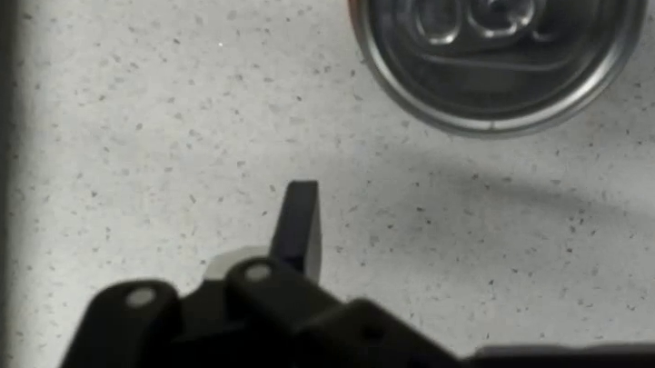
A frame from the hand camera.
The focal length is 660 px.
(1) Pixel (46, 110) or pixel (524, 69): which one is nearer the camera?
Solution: pixel (524, 69)
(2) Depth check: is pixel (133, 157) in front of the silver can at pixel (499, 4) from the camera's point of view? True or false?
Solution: False
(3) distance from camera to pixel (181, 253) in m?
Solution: 0.283
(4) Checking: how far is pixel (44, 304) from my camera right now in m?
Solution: 0.304
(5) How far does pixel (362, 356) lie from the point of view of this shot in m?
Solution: 0.087
